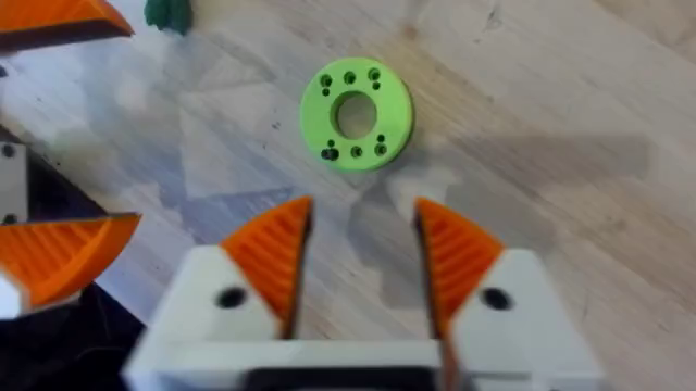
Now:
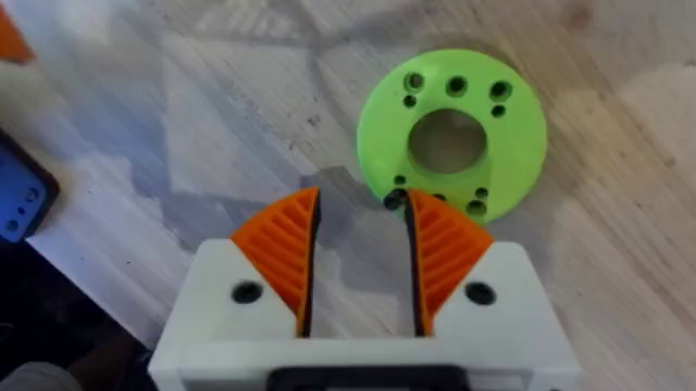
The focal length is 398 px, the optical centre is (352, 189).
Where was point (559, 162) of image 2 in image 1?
[428, 114]
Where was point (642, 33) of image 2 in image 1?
[447, 31]
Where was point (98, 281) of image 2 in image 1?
[135, 290]
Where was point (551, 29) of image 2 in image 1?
[399, 41]
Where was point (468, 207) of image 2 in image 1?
[375, 151]
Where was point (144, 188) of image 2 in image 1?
[168, 202]
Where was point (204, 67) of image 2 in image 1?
[205, 108]
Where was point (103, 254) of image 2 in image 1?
[139, 264]
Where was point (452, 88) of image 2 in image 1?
[348, 79]
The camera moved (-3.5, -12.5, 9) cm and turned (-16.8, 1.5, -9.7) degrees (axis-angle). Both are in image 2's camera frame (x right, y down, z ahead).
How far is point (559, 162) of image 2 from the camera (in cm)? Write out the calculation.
In image 1: (428, 114)
Lens distortion: small
Corrected for the turn = (428, 114) rotated by (16.8, -1.5, 9.7) degrees = (448, -1)
Shift in y = -1 - 162 = -163 px
Pixels from centre = -1 - 189 = -190 px
Depth = (focal length × move down - pixels from centre × move ahead) / shift = (398 × (-12.5) - (-190) × 9) / (-163) = (-4975 - (-1710)) / (-163) = -3265 / (-163) = 20.0 cm
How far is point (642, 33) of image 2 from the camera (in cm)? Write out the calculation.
In image 1: (447, 31)
Lens distortion: small
Corrected for the turn = (447, 31) rotated by (16.8, -1.5, 9.7) degrees = (492, -102)
Shift in x = 492 - 642 = -150 px
Pixels from centre = 492 - 352 = 140 px
Depth = (focal length × move right - pixels from centre × move ahead) / shift = (398 × (-3.5) - 140 × 9) / (-150) = (-1393 - 1260) / (-150) = -2653 / (-150) = 17.7 cm
